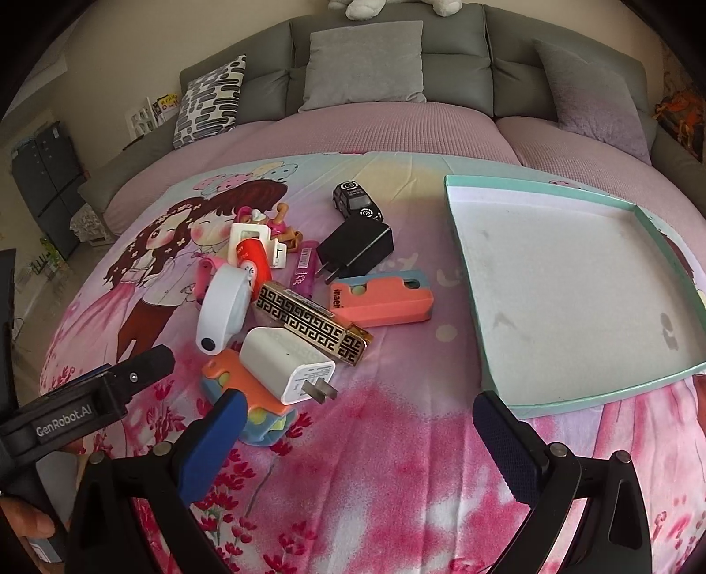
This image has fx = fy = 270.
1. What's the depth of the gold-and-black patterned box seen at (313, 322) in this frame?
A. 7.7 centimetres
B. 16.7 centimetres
B
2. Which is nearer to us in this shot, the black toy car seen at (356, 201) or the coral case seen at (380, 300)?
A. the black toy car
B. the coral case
B
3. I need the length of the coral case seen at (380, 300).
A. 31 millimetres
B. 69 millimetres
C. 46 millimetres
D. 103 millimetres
B
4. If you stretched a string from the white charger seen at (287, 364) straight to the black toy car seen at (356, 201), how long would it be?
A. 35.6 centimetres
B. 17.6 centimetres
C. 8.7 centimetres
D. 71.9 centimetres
B
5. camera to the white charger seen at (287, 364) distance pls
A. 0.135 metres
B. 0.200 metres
A
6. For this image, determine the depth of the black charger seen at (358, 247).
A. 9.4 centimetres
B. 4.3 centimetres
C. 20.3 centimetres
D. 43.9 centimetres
C
